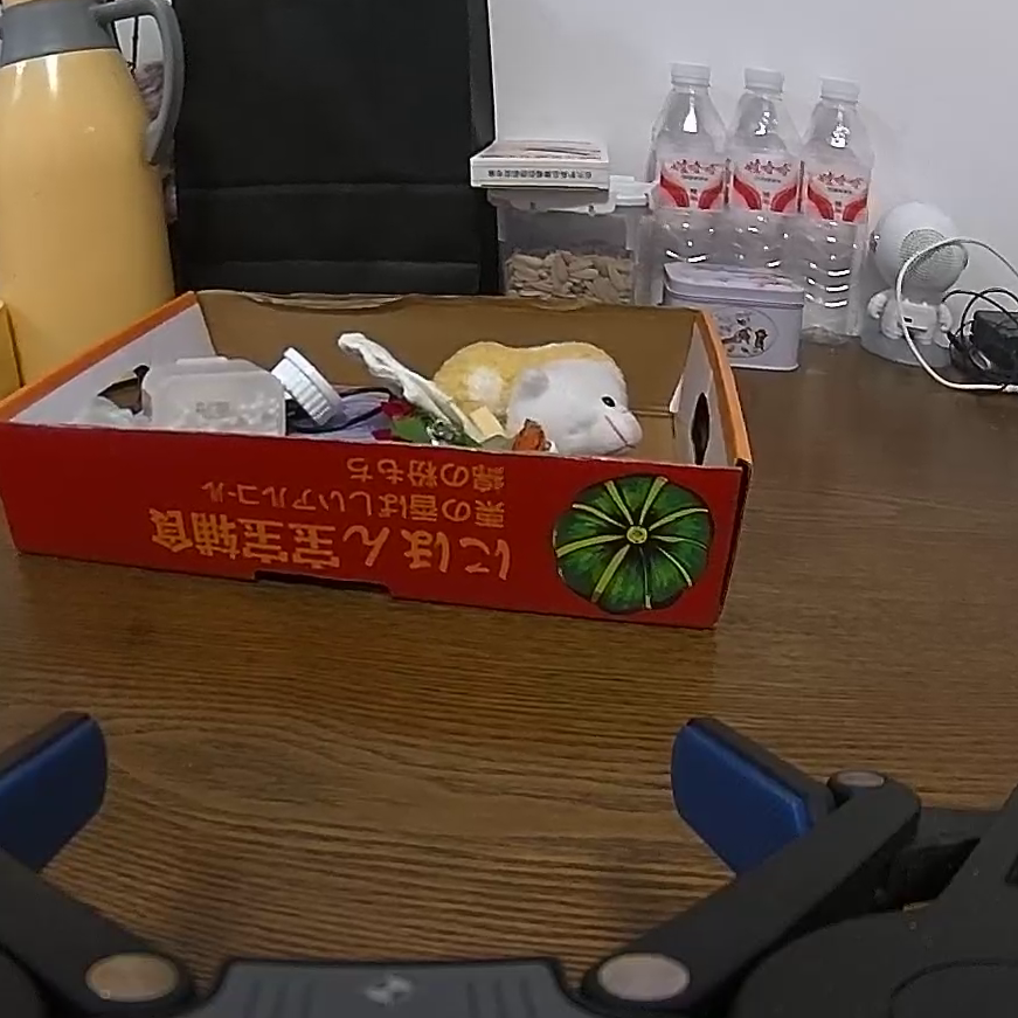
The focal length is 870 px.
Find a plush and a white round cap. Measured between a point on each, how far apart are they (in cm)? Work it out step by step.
Plush: pixel (568, 388), depth ≈ 39.0 cm
White round cap: pixel (296, 373), depth ≈ 41.6 cm
Offset across the image ≈ 12.7 cm
Depth offset = 41.6 − 39.0 = 2.6 cm
Distance = √(offset across the image² + depth offset²) = √(12.7² + 2.6²) = 13.0 cm
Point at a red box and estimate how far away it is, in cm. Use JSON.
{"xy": [634, 537], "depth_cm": 31.3}
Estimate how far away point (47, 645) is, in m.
0.336
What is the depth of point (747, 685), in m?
0.296
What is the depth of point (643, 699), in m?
0.293
